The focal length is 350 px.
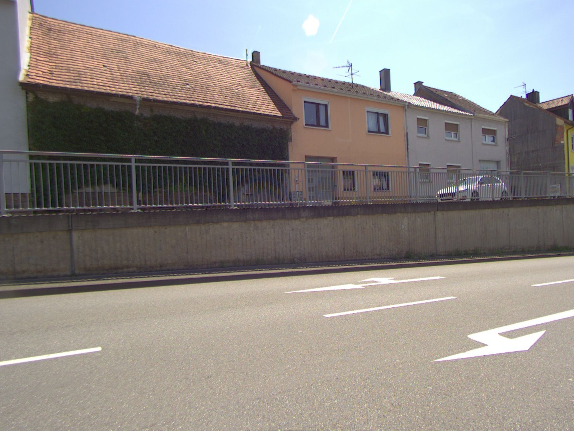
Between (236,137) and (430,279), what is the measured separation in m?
11.3

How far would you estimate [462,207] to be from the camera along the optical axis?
14.5 m

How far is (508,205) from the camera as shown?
1618 cm

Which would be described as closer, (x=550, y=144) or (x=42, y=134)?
(x=42, y=134)

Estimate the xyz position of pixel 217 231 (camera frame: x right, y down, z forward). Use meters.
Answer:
(-1.83, 0.40, 9.43)

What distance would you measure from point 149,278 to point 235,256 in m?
2.56

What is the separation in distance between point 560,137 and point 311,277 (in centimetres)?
3907

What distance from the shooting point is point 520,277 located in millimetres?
8951

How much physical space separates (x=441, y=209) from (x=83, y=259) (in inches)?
481

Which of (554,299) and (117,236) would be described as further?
(117,236)

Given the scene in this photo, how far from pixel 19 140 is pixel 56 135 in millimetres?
1171

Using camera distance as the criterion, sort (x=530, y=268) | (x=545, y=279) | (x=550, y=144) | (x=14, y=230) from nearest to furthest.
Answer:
(x=14, y=230)
(x=545, y=279)
(x=530, y=268)
(x=550, y=144)

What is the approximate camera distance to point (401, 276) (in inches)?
347

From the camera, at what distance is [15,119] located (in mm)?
12553

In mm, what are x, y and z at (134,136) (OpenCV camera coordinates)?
(-6111, -3050, 14328)

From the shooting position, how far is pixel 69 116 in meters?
13.2

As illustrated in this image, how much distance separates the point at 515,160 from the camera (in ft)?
128

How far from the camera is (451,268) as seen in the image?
10.4 m

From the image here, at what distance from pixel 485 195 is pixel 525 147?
2714cm

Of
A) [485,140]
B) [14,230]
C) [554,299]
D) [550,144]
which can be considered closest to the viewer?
[554,299]

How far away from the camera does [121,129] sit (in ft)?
46.2

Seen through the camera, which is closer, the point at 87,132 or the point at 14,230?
the point at 14,230

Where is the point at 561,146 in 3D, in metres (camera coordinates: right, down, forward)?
(27.70, -6.74, 35.19)
